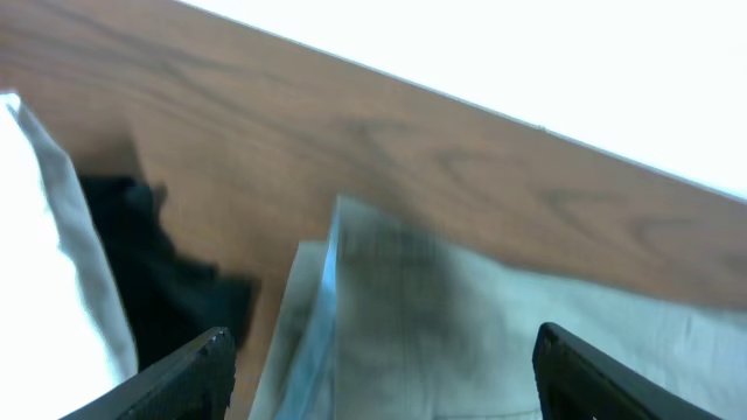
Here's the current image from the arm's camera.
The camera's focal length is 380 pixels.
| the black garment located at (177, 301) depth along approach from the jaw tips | 9 cm. |
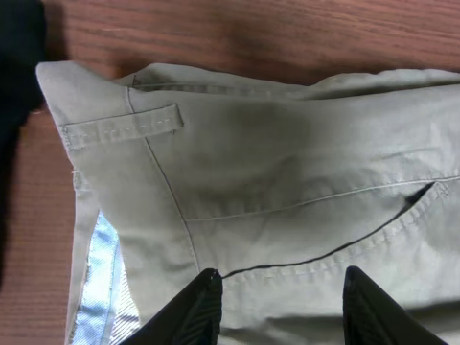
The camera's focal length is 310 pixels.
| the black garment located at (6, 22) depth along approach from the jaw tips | 11 cm. |
